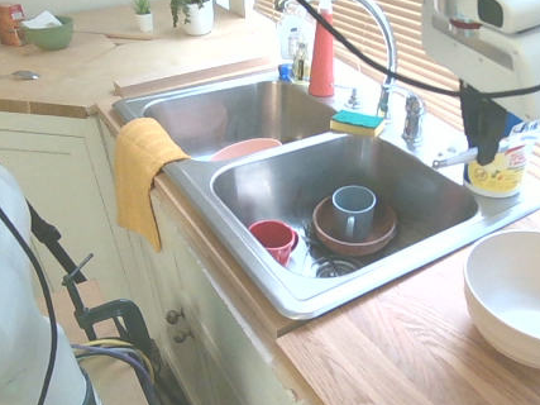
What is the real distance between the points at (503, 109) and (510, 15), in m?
0.137
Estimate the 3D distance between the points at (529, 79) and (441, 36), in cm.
14.6
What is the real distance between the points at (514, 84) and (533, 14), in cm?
6.4
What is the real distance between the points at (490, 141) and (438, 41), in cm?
11.9
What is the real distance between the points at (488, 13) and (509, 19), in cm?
2.5
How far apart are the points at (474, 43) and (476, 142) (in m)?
0.120
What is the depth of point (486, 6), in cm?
39.8
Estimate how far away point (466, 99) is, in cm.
52.9
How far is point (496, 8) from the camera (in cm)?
38.6
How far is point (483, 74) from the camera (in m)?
0.465
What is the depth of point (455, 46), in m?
0.495
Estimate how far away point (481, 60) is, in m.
0.461
